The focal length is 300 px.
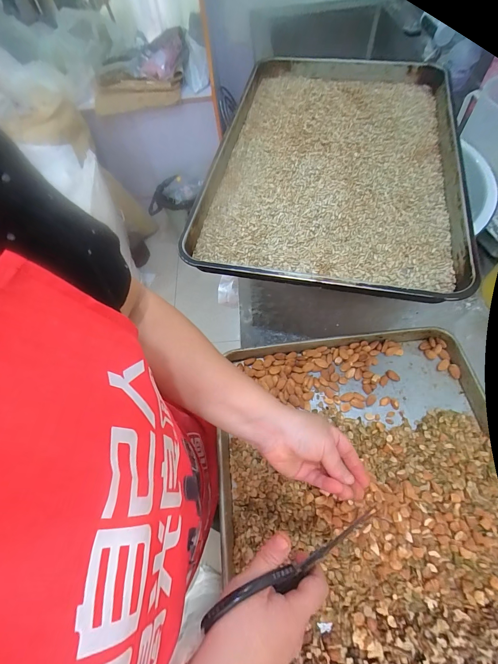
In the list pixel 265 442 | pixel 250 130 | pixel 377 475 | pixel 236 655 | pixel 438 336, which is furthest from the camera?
pixel 250 130

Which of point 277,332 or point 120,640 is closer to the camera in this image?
point 120,640

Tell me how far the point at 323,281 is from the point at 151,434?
0.910 ft

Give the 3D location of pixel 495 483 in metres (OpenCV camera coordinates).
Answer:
(0.335, 0.207, 0.406)

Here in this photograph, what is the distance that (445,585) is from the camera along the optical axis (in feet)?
1.173

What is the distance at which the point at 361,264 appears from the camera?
1.416 feet

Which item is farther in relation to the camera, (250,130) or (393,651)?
(250,130)

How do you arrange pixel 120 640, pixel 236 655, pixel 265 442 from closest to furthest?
pixel 120 640, pixel 236 655, pixel 265 442

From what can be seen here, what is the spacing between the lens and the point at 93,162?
122.3 centimetres

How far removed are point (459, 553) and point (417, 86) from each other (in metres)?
0.855

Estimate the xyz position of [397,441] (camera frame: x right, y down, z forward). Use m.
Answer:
(0.220, 0.163, 0.442)

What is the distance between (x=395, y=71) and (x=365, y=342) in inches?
24.16

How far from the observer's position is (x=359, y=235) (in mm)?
457

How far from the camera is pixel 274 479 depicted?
0.427 meters

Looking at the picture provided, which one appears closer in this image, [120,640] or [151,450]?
[120,640]

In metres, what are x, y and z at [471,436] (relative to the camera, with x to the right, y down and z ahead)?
(0.326, 0.154, 0.437)

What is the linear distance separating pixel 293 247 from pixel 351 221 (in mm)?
107

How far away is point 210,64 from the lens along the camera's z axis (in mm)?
1251

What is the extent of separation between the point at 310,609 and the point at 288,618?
2.4 centimetres

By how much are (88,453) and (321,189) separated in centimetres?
51.2

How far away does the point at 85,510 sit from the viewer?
0.149 m

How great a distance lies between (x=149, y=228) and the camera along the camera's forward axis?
1.724 m

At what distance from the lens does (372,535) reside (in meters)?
0.379
